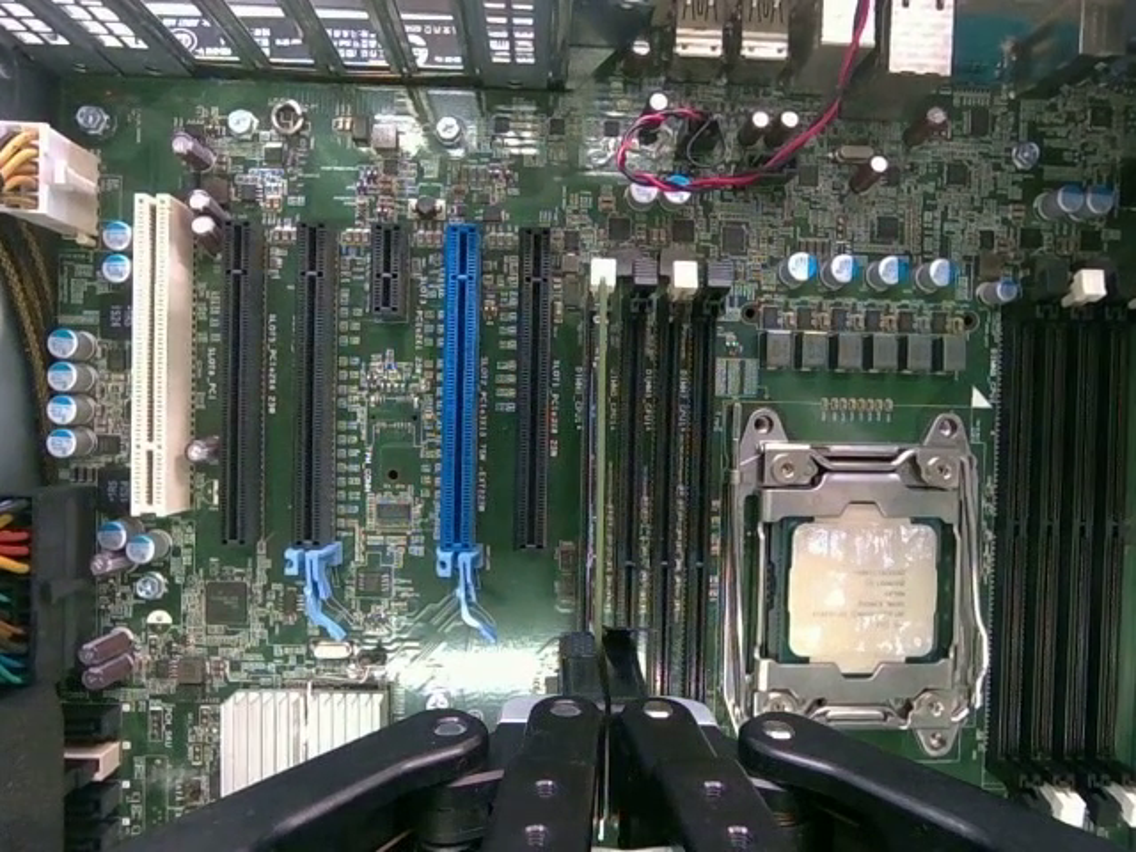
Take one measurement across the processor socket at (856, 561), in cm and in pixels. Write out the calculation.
Actual size ≈ 8.2 cm
Endpoints: (850, 725), (862, 444)
Apparent size = sqrt((862 - 850)^2 + (725 - 444)^2) = 281 px
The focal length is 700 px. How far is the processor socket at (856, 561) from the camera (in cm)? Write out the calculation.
Distance = focal length * actual size / apparent size = 700 * 8.2 / 281 = 20.4 cm
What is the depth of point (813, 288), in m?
0.20
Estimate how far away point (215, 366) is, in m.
0.20
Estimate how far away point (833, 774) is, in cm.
9.3
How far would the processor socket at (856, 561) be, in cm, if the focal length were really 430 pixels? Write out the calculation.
Distance = focal length * actual size / apparent size = 430 * 8.2 / 281 = 12.5 cm
